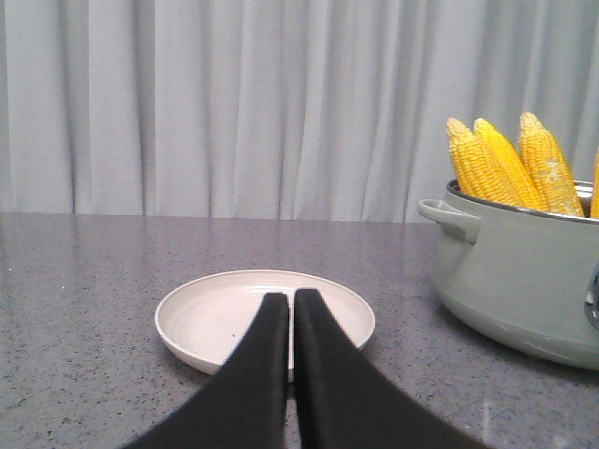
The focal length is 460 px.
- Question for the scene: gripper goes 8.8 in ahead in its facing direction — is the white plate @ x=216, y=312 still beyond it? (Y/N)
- Y.
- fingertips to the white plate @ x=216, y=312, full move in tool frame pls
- You'd move 2.7 in to the left, 7.7 in down and 11.2 in forward.
